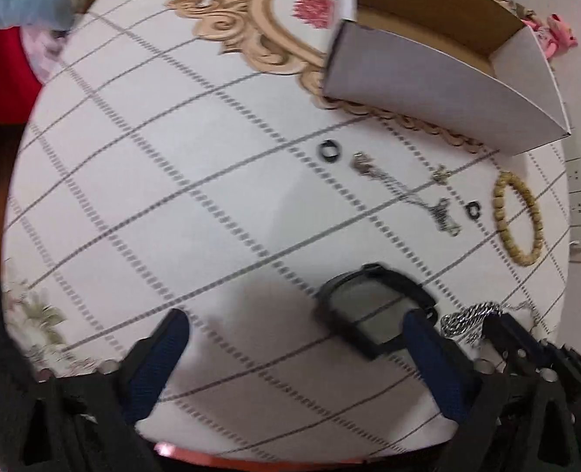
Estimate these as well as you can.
In this picture, how far from the camera is the point at x=340, y=206 (centimetres)? 15.5
How far off is the point at x=83, y=317 from whoever took this picture (centimetres)? 13.3
Under 9 centimetres from the camera, the point at x=183, y=36? nope
From where this photo was taken, how far away is the point at x=115, y=285 (centimetres)? 13.8
how far away is the point at x=240, y=376 from the camera in this shot
I need it in centimetres. 14.3
